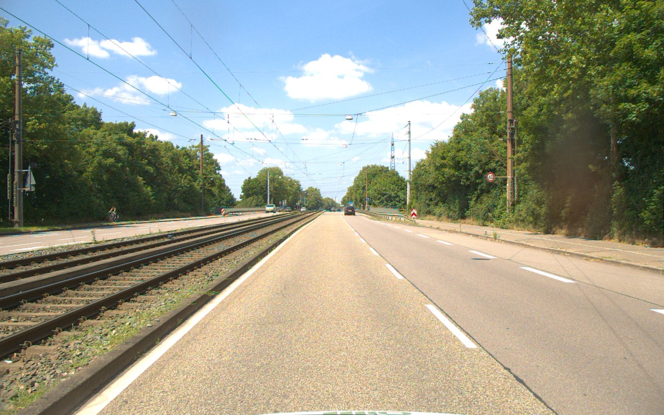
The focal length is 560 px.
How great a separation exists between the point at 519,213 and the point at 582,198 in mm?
8529

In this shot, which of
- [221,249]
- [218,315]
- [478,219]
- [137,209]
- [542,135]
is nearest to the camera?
[218,315]

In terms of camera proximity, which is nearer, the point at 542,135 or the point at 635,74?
the point at 635,74

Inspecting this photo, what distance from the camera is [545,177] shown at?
32745 millimetres

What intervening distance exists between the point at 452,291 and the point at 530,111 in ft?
103

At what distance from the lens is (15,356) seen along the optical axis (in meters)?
5.70

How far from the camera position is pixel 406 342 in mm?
6449

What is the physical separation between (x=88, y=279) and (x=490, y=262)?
417 inches

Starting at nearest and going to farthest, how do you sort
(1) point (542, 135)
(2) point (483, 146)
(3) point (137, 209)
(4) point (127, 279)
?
(4) point (127, 279)
(1) point (542, 135)
(2) point (483, 146)
(3) point (137, 209)

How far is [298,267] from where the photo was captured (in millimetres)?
14128

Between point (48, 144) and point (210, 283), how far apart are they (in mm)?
36310

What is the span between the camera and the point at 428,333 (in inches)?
265

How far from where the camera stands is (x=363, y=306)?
27.9 feet

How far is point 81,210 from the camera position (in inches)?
2082

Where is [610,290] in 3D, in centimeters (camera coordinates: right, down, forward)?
(529, 160, 1081)

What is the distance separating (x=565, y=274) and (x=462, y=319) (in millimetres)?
6651

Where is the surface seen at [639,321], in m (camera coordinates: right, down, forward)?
(4.25, 1.57, 7.85)

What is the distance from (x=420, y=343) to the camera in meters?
6.20

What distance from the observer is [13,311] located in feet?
27.0

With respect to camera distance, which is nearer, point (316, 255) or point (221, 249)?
point (316, 255)

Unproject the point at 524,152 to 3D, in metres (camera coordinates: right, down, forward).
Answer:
(11.47, -3.01, 34.19)

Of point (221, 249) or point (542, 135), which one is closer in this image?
point (221, 249)

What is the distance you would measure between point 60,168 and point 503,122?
34395 millimetres
